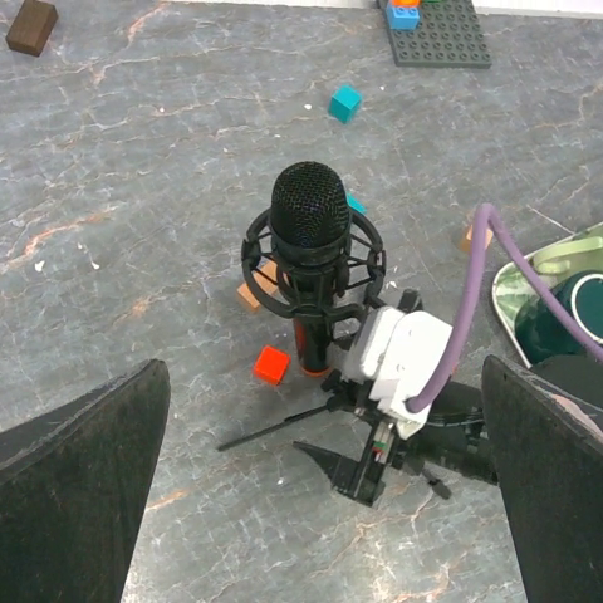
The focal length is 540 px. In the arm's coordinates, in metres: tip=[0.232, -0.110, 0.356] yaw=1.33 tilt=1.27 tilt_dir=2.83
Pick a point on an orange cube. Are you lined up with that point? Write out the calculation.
Orange cube: at (271, 364)
Spot straight below the gripper: (242, 474)
Gap right in the picture ≈ 0.020 m
Gap up in the picture ≈ 0.090 m
Picture right, in the arm's axes = (cos(yaw), sin(yaw)) = (cos(1.33), sin(1.33)) = (0.238, 0.971)
Picture up, in the arm's axes = (-sin(yaw), cos(yaw)) = (-0.971, 0.238)
Move = gap right × picture right + gap up × picture up = 0.020 × (0.238, 0.971) + 0.090 × (-0.971, 0.238) = (-0.083, 0.041) m
Target = tip + move = (0.232, -0.110) + (-0.083, 0.041) = (0.149, -0.069) m
Length of the move = √((-0.083)² + 0.041²) = 0.093 m
Lined up (within 0.02 m)? 0.093 ≥ 0.02, so no
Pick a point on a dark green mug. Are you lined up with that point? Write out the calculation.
Dark green mug: at (597, 300)
Spot straight below the gripper: (242, 474)
Gap right in the picture ≈ 0.306 m
Gap up in the picture ≈ 0.145 m
Picture right, in the arm's axes = (cos(yaw), sin(yaw)) = (cos(1.33), sin(1.33)) = (0.238, 0.971)
Picture up, in the arm's axes = (-sin(yaw), cos(yaw)) = (-0.971, 0.238)
Move = gap right × picture right + gap up × picture up = 0.306 × (0.238, 0.971) + 0.145 × (-0.971, 0.238) = (-0.068, 0.332) m
Target = tip + move = (0.232, -0.110) + (-0.068, 0.332) = (0.164, 0.222) m
Length of the move = √((-0.068)² + 0.332²) = 0.339 m
Lined up (within 0.02 m)? 0.339 ≥ 0.02, so no
